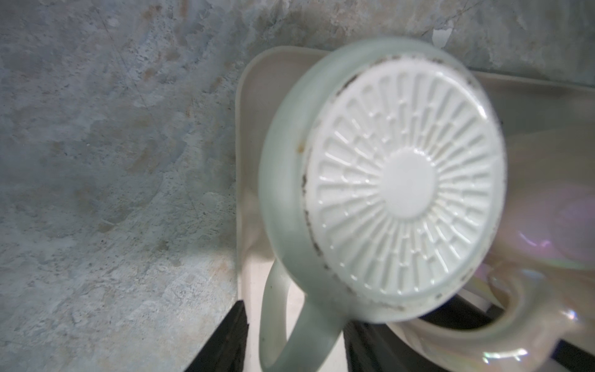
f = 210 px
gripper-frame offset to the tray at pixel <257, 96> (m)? left 0.025, up 0.077, forward 0.091
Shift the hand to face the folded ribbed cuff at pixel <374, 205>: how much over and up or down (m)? can't see any folded ribbed cuff
